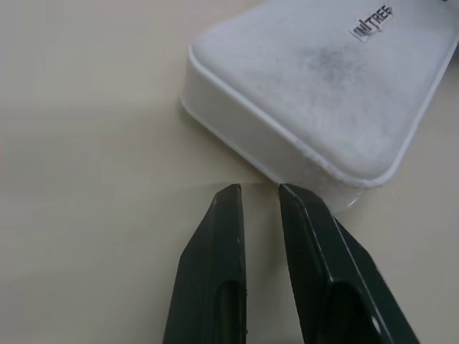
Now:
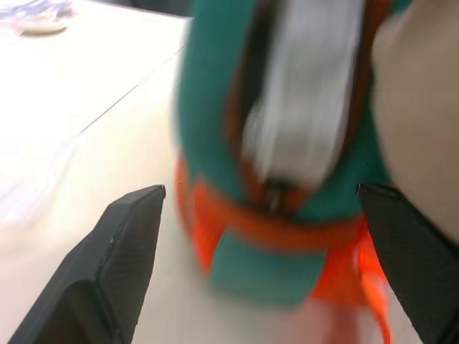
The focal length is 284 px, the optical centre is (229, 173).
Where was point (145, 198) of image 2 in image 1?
on the gripper
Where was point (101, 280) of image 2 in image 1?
on the gripper
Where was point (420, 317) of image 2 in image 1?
on the gripper
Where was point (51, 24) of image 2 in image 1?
out of view
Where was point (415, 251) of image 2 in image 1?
on the gripper
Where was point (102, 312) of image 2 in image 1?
on the gripper
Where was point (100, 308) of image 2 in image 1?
on the gripper
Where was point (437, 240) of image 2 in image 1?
on the gripper
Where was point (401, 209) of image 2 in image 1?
on the gripper
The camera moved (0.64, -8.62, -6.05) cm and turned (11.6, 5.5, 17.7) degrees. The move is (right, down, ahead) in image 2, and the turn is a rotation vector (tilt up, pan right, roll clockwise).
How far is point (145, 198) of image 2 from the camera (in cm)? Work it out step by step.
Match in image 1: it moves with the camera, so can't triangulate
Depth: about 8.2 cm
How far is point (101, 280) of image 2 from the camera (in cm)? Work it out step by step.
Match in image 1: it moves with the camera, so can't triangulate
Depth: about 5.7 cm
